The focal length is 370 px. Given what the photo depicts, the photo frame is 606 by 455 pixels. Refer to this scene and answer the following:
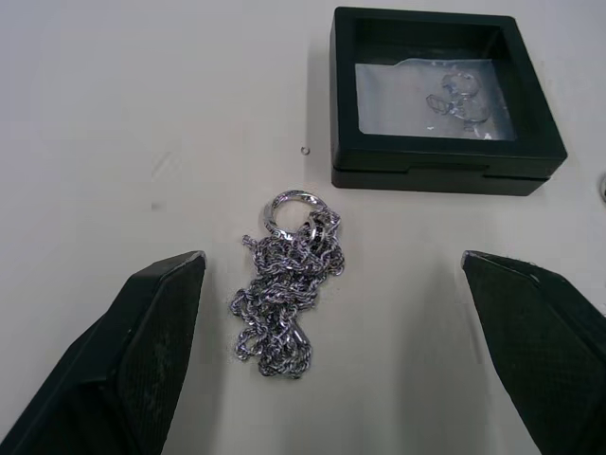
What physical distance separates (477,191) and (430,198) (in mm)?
15

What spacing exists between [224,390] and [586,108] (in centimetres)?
16.7

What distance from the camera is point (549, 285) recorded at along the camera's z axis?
0.071 metres

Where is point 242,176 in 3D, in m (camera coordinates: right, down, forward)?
(-0.021, -0.017, 0.126)

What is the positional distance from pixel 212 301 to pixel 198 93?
84 mm

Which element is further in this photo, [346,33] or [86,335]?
[346,33]

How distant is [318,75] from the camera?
14.9cm

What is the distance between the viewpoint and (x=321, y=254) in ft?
0.355

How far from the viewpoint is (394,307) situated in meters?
0.107

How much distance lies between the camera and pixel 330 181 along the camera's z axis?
0.126m

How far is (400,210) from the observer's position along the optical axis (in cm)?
12.3

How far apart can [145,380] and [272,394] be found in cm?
4.2

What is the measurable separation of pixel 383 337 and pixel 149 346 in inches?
2.49

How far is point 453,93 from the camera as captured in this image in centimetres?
13.3

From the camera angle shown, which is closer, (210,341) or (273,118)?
(210,341)

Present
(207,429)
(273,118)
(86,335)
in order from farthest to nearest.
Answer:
(273,118), (207,429), (86,335)

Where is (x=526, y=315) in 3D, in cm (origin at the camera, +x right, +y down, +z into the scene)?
(4.5, 1.8, 7.3)

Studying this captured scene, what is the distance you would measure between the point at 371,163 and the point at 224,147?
0.175ft

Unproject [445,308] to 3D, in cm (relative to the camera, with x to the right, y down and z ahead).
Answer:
(4.1, 2.4, 10.7)

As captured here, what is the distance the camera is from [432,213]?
0.403 feet

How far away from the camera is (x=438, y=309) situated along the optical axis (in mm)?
107

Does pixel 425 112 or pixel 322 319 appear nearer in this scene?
pixel 322 319

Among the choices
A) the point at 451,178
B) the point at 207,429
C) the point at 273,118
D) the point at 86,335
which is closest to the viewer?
the point at 86,335
